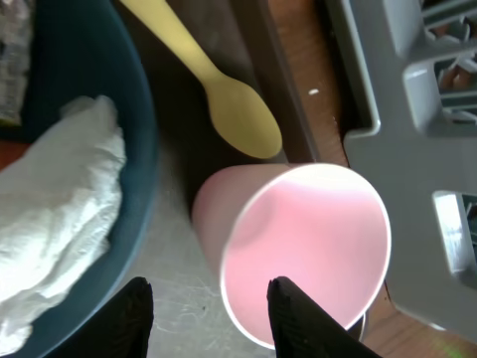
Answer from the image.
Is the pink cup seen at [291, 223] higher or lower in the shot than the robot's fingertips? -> The pink cup seen at [291, 223] is higher in the shot.
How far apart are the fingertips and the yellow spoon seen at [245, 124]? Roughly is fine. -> Close to 12 cm.
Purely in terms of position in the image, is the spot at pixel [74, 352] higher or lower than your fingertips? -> In the image, the spot at pixel [74, 352] appears lower than the fingertips.
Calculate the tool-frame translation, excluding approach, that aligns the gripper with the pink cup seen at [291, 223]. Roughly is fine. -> It's 5 cm to the right and 3 cm down in the gripper's frame.
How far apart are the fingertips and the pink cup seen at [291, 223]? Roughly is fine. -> Close to 10 cm.
